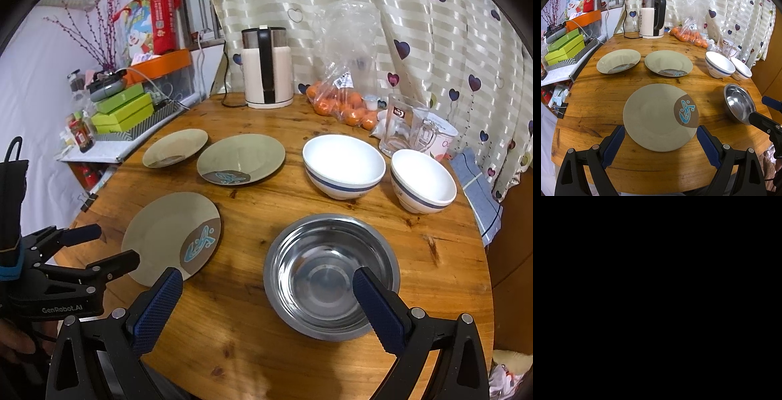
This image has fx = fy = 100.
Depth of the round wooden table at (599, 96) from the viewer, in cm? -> approx. 21.3 cm
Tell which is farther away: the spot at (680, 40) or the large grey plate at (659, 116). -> the spot at (680, 40)
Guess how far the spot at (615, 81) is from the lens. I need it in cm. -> approx. 24.5 cm
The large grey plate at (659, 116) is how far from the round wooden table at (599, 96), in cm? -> approx. 15.8 cm
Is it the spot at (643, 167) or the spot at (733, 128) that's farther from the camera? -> the spot at (733, 128)
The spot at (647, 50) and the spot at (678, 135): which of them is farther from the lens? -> the spot at (647, 50)
